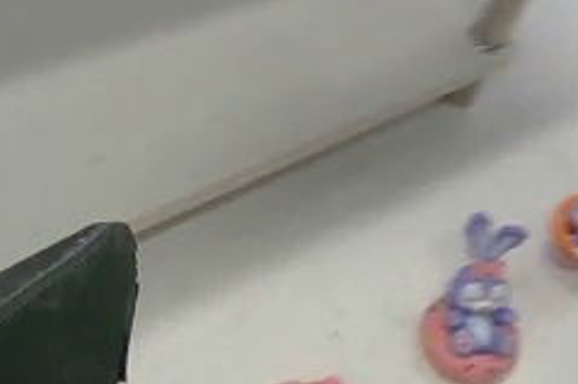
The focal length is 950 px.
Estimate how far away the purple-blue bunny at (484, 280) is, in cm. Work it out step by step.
Real span: about 8.2 cm
Endpoints: (478, 352), (490, 218)
Span in pixels = sqrt((490 - 478)^2 + (352 - 218)^2) = 135 px
Depth = focal length * real span / span in pixels = 950 * 8.2 / 135 = 57.7 cm
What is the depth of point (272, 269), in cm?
58.8
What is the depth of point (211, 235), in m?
0.590
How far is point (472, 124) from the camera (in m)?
0.709
